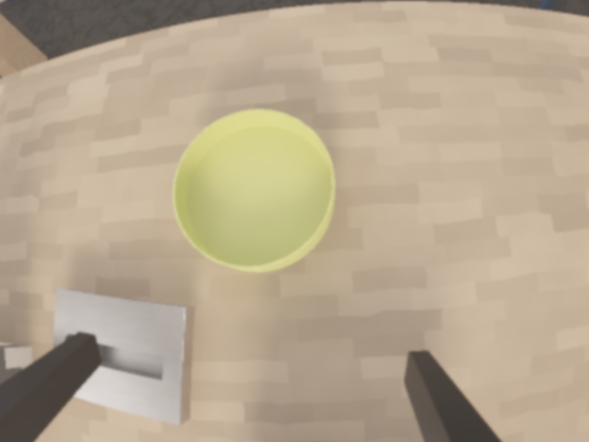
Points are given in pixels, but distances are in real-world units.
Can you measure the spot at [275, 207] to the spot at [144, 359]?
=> ~134 mm
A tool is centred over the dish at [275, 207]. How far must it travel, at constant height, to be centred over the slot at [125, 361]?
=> ~138 mm
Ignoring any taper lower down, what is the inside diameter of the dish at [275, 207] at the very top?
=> ~95 mm
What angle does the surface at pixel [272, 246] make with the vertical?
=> ~90 degrees
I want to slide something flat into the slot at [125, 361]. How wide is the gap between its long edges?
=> ~16 mm
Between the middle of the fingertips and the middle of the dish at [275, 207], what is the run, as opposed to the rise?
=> ~87 mm
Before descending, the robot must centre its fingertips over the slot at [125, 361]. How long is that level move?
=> ~112 mm
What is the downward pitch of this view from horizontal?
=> ~76 degrees
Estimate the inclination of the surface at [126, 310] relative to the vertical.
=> ~90 degrees
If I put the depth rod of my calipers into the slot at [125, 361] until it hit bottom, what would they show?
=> ~14 mm
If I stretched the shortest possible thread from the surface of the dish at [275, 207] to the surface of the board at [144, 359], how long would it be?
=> ~34 mm
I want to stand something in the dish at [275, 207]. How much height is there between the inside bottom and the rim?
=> ~21 mm
